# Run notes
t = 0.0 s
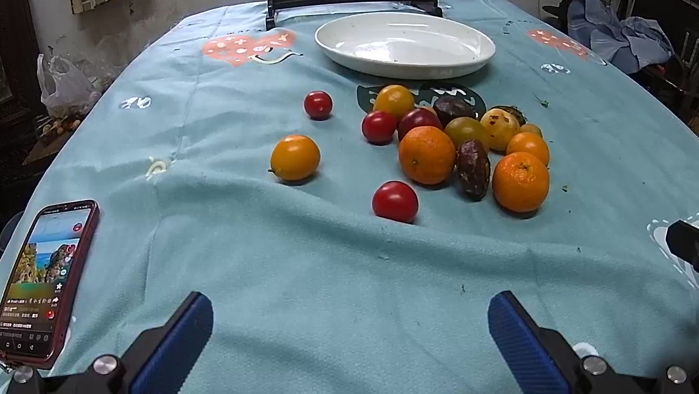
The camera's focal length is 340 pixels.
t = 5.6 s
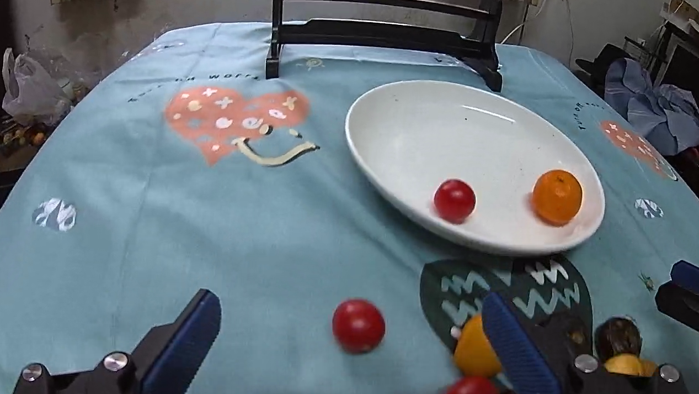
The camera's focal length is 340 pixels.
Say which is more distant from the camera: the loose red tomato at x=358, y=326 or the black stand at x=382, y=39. the black stand
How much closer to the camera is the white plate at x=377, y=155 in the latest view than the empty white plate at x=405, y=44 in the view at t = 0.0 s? 0.184 metres
